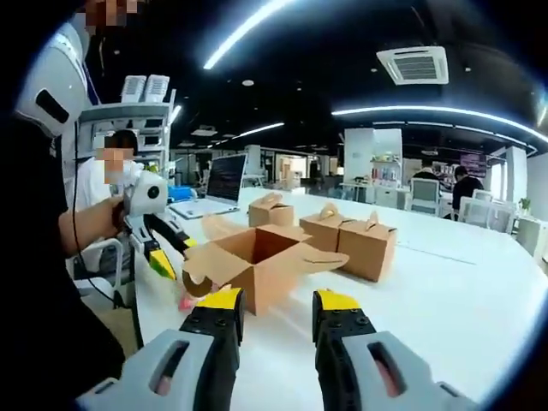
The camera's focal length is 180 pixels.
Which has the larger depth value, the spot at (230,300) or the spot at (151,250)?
spot at (151,250)
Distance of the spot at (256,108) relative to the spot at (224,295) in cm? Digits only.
475.6
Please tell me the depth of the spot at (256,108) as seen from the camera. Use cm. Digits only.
407.3
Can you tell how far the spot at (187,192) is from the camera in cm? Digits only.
113.5
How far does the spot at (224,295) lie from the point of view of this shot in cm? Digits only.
9.5
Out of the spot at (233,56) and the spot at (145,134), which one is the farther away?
spot at (145,134)
